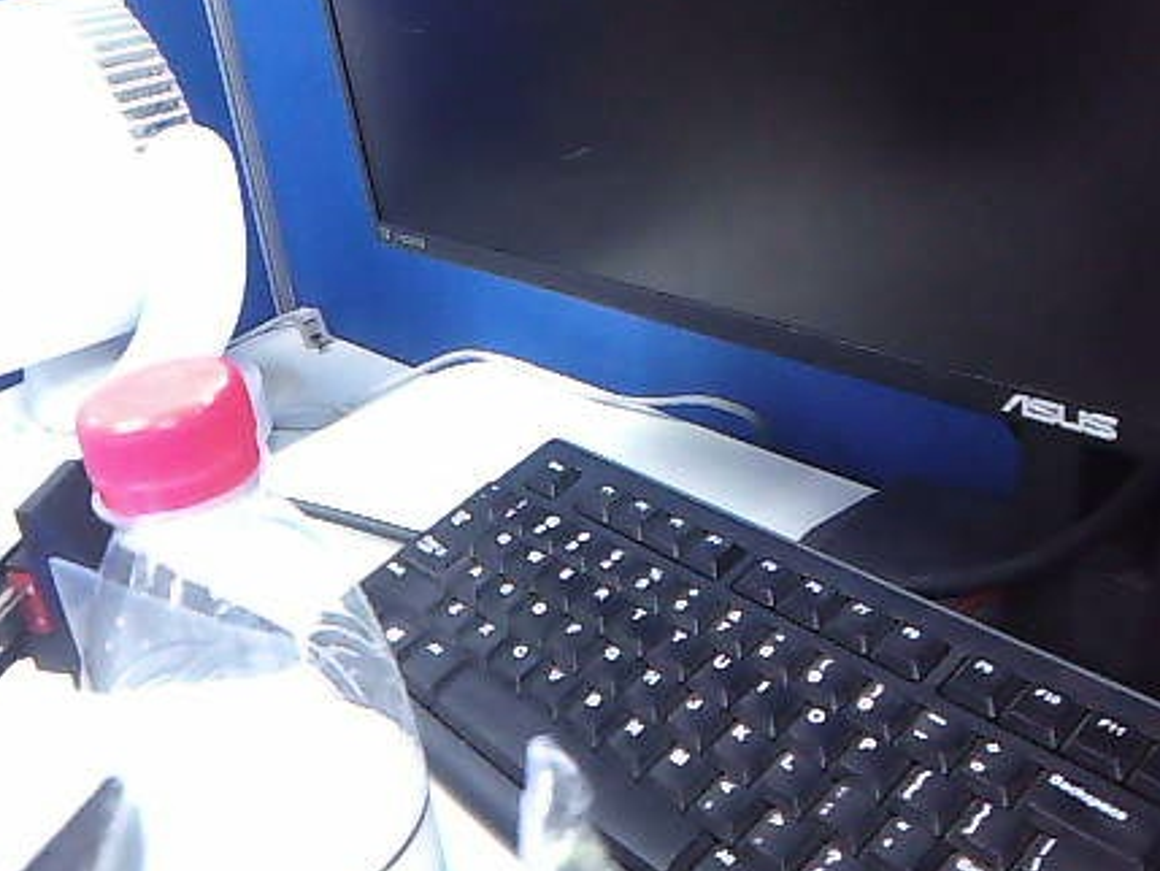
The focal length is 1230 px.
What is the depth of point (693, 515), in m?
0.49
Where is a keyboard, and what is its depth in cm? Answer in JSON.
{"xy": [836, 766], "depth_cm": 37.4}
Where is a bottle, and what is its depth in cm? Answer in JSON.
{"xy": [242, 672], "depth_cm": 22.4}
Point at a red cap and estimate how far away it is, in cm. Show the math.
Location: (168, 428)
Opposite edges: (86, 456), (254, 414)
Apparent size = √((254 − 86)² + (456 − 414)²) = 173 px
Real size ≈ 3.3 cm
Depth = focal length × real size / apparent size = 1230 × 3.3 / 173 = 23.5 cm
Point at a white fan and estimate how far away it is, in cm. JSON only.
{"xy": [55, 206], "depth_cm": 63.0}
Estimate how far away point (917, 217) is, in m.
0.34
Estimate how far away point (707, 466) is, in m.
0.59
